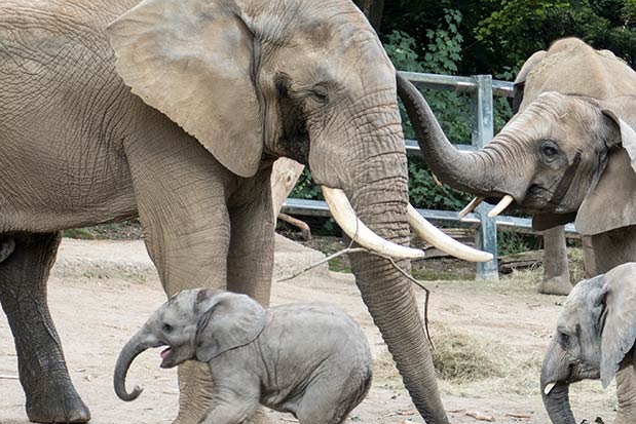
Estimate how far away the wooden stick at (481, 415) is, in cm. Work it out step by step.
Endpoints: (464, 412), (495, 420)
Actual size: about 16.1 cm
Size in pixels = sqrt((495 - 464)^2 + (420 - 412)^2) = 32 px
Focal length: about 3140 px
Depth = focal length * actual size / size in pixels = 3140 * 16.1 / 32 = 1579.8 cm
